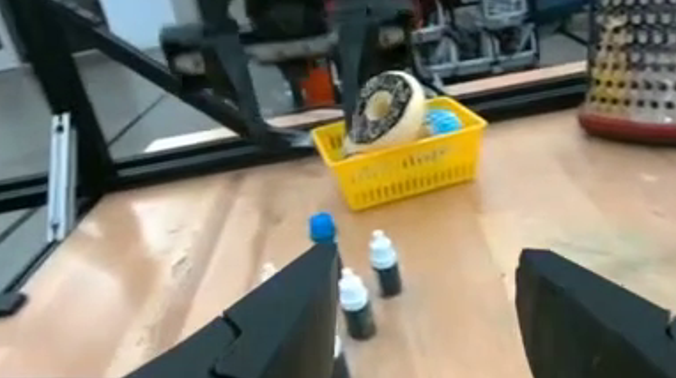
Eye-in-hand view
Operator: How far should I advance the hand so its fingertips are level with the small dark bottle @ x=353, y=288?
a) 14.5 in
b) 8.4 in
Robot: b
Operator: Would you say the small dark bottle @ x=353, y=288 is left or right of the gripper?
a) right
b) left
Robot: b
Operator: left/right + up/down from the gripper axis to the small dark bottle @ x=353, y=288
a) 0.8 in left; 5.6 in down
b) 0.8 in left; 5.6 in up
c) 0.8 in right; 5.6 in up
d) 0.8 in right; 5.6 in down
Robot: a
